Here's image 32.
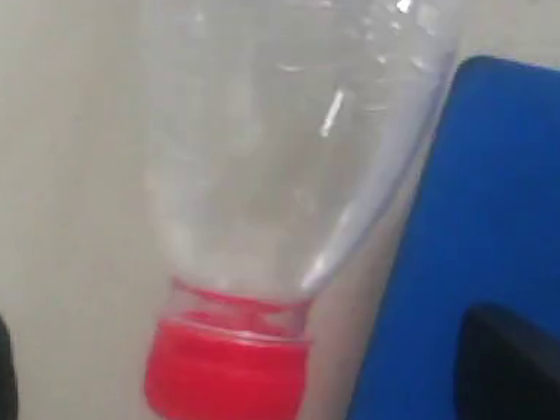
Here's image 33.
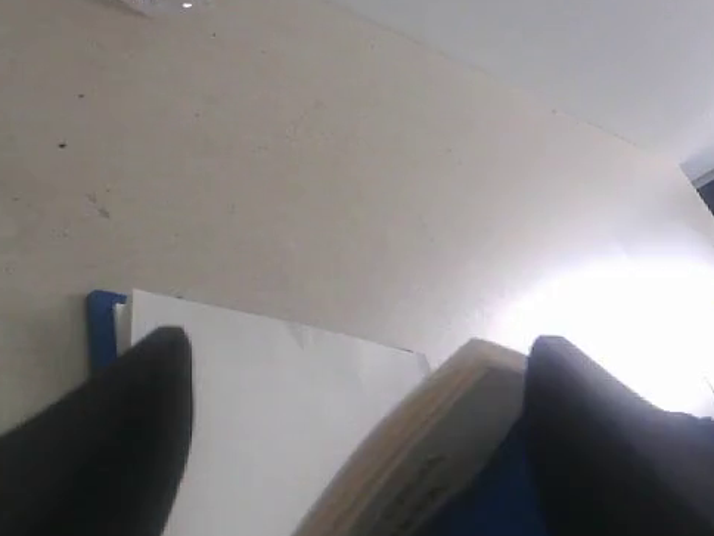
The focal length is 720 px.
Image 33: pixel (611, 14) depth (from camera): 795 mm
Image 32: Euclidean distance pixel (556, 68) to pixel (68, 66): 126 mm
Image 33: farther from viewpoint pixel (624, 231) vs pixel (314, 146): pixel (624, 231)
